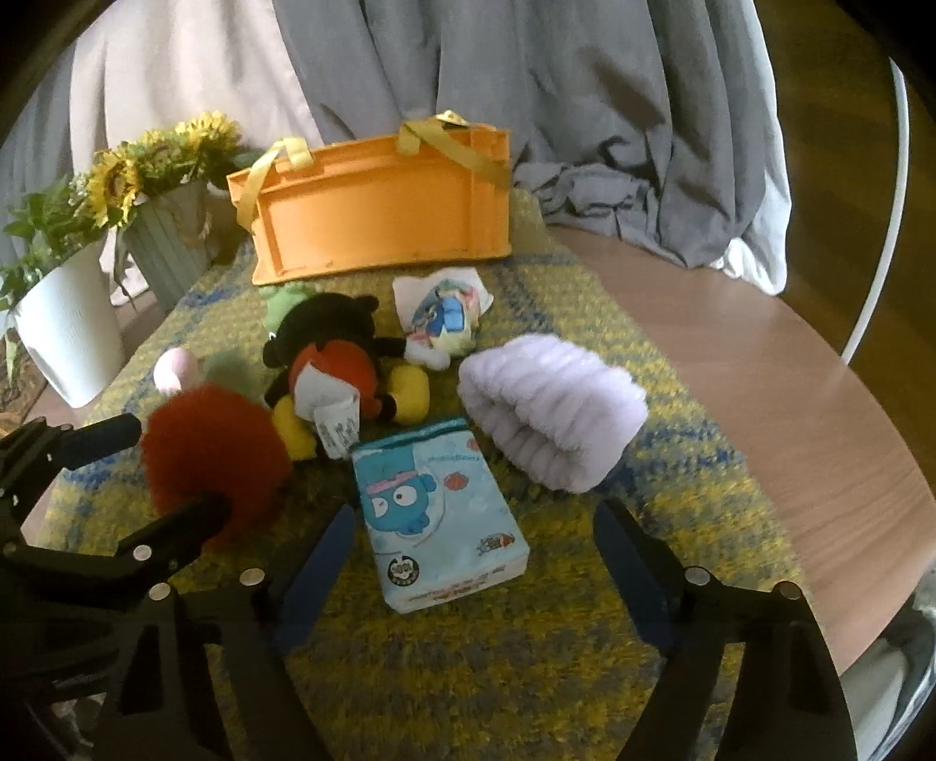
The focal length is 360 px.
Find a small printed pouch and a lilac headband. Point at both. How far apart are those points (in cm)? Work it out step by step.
Small printed pouch: pixel (445, 316), depth ≈ 20.7 cm
Lilac headband: pixel (556, 410), depth ≈ 13.7 cm
Offset in the image plane ≈ 7.2 cm
Depth offset = 20.7 − 13.7 = 7.0 cm
Total distance = √(offset in the image plane² + depth offset²) = √(7.2² + 7.0²) = 10.0 cm
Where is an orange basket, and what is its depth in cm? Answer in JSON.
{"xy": [381, 211], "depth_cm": 30.7}
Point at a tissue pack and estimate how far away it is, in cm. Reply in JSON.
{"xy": [439, 521], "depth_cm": 11.8}
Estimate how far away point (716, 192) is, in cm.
30.9
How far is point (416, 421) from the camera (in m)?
0.185
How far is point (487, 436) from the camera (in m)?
0.182
